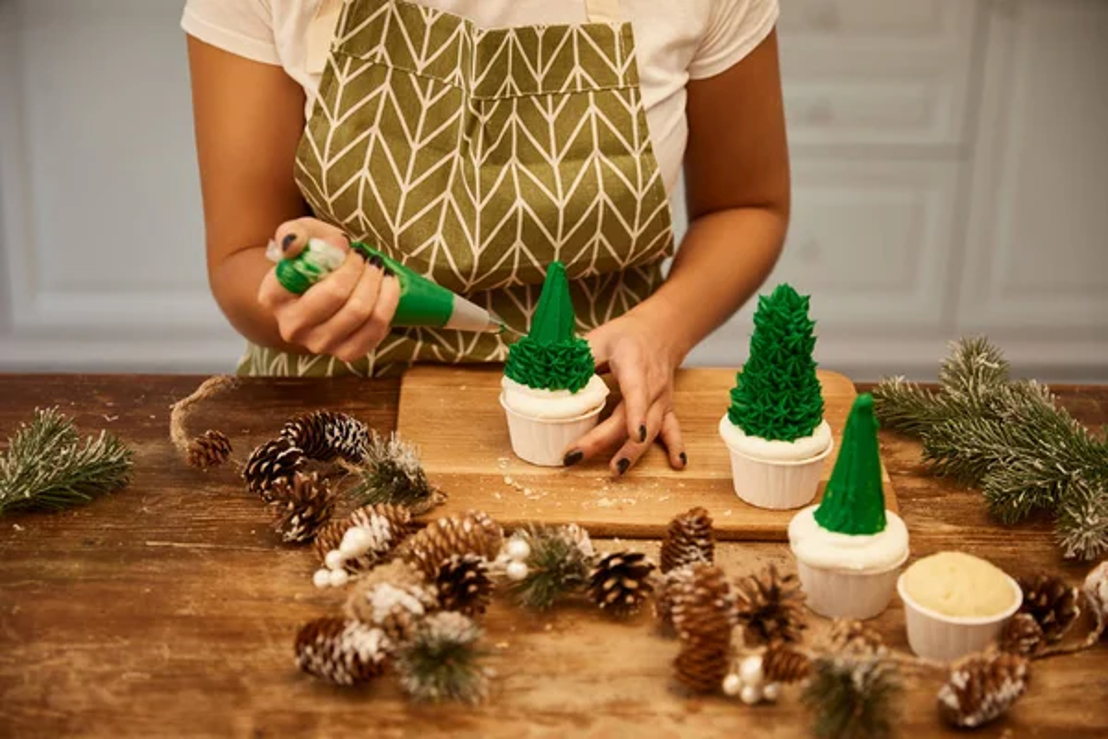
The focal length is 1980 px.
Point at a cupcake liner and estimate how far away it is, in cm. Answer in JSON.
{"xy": [951, 627], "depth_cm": 111.2}
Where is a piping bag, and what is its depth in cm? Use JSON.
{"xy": [412, 289], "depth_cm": 129.4}
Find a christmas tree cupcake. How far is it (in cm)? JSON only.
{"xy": [778, 409], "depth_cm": 126.3}
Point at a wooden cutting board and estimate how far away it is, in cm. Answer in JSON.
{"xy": [590, 488], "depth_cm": 131.1}
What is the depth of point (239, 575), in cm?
119.8
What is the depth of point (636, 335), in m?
1.429
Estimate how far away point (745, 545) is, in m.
1.258
